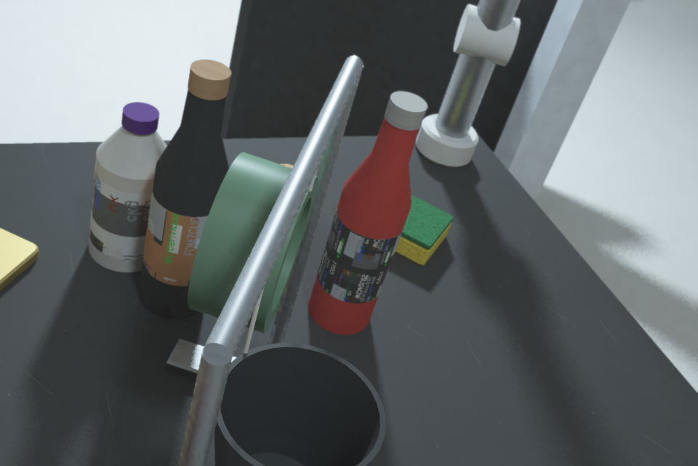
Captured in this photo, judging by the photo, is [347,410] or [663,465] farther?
[663,465]

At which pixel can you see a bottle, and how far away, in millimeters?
[368, 223], 712 millimeters

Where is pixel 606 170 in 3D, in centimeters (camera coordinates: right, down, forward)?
(74.2, -17.9, 248.4)

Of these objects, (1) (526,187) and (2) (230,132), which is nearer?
(2) (230,132)

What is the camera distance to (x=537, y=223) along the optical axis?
101.5cm

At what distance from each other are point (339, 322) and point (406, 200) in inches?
5.43

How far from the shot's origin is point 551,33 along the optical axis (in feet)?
6.125

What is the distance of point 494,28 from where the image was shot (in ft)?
3.161

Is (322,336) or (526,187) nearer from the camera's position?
(322,336)

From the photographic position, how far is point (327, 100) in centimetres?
48.2

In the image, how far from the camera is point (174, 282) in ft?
2.379

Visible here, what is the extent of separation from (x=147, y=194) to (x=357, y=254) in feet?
0.608

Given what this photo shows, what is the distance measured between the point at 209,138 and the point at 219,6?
2.147 metres

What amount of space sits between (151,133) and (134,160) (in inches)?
1.04

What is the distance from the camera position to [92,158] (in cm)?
90.1

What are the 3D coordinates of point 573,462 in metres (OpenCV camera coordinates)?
(0.192, 0.196, 0.739)

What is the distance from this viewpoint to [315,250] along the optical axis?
875mm

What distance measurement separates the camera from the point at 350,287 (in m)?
0.755
